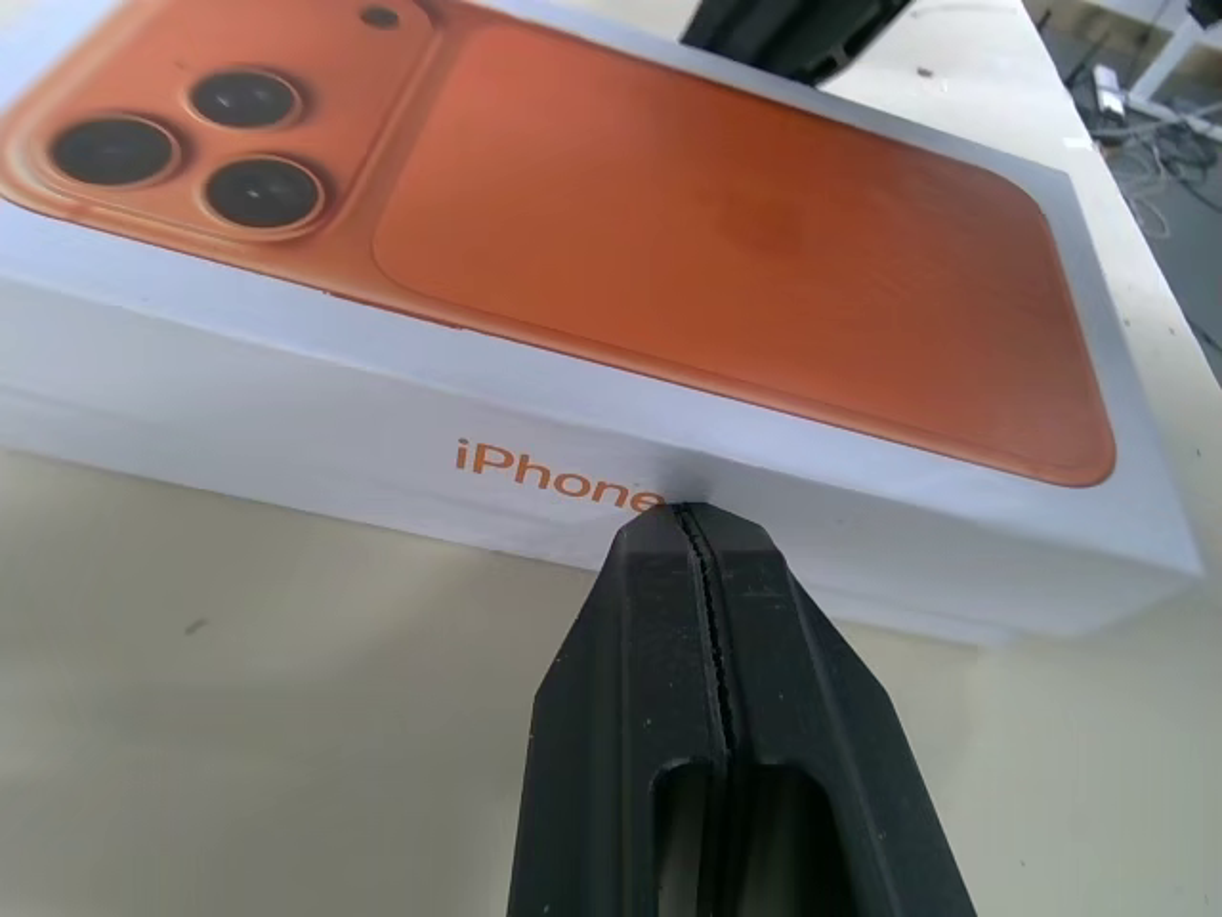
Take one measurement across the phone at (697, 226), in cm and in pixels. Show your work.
Actual size ~ 15.3 cm
Edges: (64, 61), (1077, 325)
Size in the image = sqrt((1077 - 64)**2 + (325 - 61)**2) = 1047 px
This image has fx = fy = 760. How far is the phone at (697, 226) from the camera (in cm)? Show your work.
Depth = focal length * actual size / size in the image = 760 * 15.3 / 1047 = 11.1 cm
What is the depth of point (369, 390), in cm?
8.5
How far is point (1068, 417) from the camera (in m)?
0.11
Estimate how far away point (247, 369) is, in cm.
8.5
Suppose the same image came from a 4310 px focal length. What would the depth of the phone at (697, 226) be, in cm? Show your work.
Depth = focal length * actual size / size in the image = 4310 * 15.3 / 1047 = 63.0 cm
